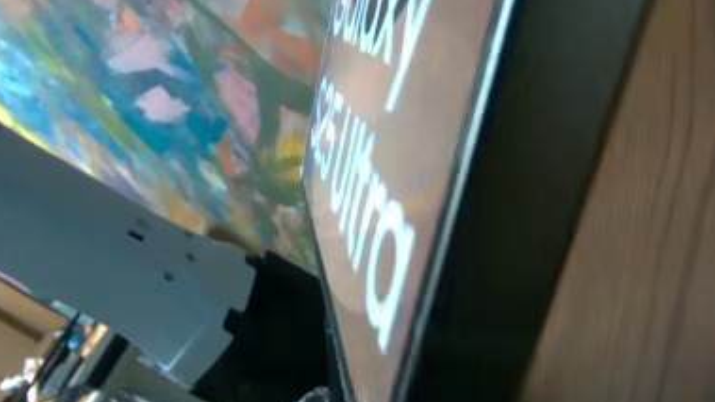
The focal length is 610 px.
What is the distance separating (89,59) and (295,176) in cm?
49.2

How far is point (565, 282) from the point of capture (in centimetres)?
40.5

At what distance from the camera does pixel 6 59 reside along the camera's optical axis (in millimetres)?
1398

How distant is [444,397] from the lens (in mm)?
65

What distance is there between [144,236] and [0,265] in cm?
6.6

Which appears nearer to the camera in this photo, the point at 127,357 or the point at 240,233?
the point at 127,357

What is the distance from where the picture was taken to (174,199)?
1610 millimetres

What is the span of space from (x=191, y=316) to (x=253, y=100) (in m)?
0.899

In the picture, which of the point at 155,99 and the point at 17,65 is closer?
the point at 155,99

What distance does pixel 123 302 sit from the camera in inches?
11.69

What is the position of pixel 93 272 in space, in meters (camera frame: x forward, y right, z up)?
(0.291, -0.127, -0.035)

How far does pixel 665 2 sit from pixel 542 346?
317mm

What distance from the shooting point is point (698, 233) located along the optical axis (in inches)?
13.37

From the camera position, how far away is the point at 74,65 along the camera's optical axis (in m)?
1.306

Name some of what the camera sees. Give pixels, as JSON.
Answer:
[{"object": "phone", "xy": [406, 155]}]

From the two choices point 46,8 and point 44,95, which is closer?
point 46,8

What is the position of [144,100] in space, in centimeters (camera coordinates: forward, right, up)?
(130.2, -45.7, 21.4)

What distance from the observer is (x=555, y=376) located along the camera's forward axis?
0.359m
